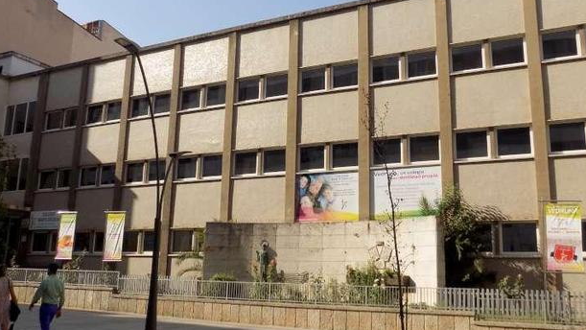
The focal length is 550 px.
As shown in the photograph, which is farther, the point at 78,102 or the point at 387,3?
the point at 78,102

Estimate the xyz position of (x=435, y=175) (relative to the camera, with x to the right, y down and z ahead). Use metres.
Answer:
(5.81, 0.40, 22.55)

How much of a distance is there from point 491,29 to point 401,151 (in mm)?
6232

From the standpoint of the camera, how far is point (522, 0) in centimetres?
2224

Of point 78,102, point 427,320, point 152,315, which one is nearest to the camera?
point 152,315

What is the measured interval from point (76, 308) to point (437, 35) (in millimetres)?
18962

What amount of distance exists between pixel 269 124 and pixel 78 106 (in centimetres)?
1345

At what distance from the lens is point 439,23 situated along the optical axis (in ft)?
77.5

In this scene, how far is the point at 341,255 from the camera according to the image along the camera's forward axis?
21347 millimetres

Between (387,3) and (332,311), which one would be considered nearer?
(332,311)

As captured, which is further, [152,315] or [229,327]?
[229,327]

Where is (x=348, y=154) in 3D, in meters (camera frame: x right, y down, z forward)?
(2.51, -0.46, 24.96)

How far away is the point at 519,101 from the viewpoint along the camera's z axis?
71.0 feet

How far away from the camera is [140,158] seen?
30.3 meters

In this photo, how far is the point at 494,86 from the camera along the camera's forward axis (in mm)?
22198

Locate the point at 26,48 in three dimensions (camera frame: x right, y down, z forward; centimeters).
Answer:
(-2011, -880, 4164)

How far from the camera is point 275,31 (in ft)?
91.7

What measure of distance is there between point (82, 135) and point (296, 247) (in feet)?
56.7

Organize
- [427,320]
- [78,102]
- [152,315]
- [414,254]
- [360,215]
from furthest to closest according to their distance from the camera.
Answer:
[78,102]
[360,215]
[414,254]
[427,320]
[152,315]

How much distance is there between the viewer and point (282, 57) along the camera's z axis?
90.1ft

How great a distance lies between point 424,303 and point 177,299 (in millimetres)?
8994

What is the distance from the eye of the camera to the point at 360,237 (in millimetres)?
21138

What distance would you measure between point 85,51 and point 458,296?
4056cm
